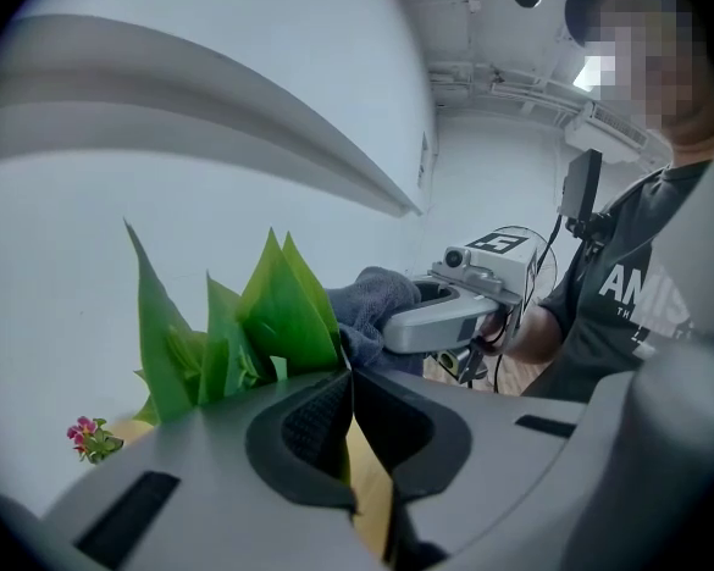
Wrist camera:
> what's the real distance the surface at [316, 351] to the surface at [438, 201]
Estimated: 2764 mm.
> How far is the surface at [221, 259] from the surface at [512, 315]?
Around 599 mm.
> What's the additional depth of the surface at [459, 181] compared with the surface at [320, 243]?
Roughly 1317 mm farther from the camera.
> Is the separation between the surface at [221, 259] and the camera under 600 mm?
Yes
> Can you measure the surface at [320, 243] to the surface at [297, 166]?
approx 346 mm
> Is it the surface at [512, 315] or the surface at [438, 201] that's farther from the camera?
My answer is the surface at [438, 201].
